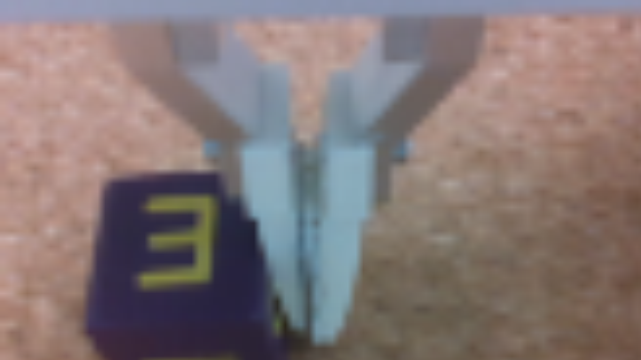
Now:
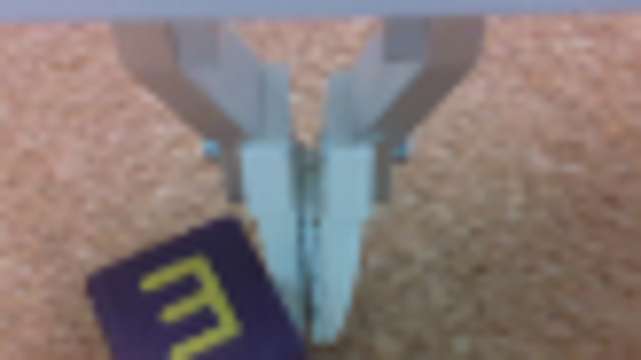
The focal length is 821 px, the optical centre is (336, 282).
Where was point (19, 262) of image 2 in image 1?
out of view
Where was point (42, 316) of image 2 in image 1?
out of view
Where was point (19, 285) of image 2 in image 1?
out of view
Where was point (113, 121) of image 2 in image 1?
out of view
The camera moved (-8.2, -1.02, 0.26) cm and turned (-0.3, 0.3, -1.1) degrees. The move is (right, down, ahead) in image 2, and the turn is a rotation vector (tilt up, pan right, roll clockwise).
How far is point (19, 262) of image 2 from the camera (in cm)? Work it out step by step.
In image 1: out of view, so can't triangulate
Estimated depth ≈ 21.1 cm
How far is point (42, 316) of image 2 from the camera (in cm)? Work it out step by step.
In image 1: out of view, so can't triangulate
Estimated depth ≈ 20.3 cm
